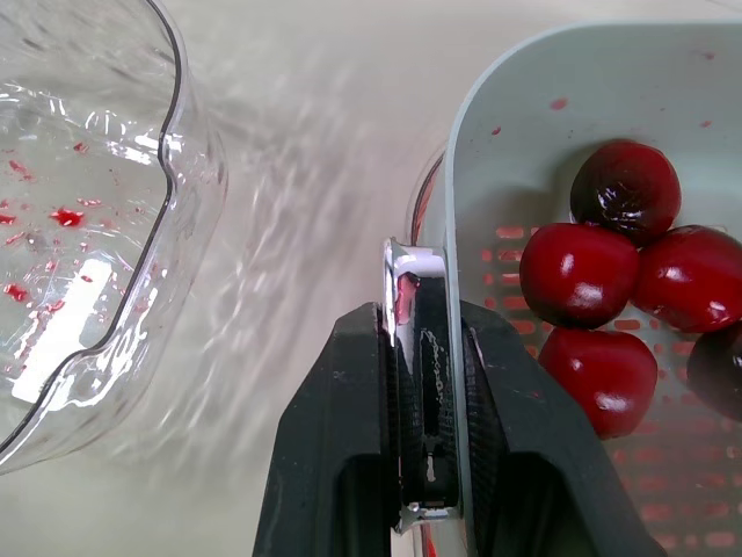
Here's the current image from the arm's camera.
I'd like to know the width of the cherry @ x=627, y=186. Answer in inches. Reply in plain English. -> To grasp the cherry @ x=627, y=186, the gripper must open about 1.1 in.
